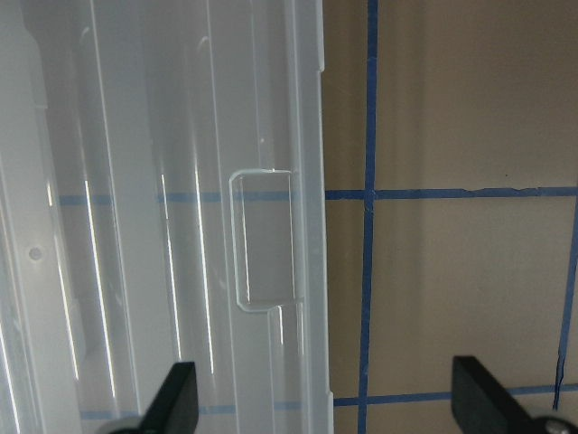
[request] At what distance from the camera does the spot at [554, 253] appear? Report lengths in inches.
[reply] 18.6
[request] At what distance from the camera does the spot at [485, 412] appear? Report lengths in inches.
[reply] 4.7
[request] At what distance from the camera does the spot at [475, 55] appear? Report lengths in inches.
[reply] 16.7
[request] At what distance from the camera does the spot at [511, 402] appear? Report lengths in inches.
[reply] 4.5
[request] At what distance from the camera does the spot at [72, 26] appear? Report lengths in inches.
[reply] 15.3
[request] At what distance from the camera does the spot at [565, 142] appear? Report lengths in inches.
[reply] 17.7
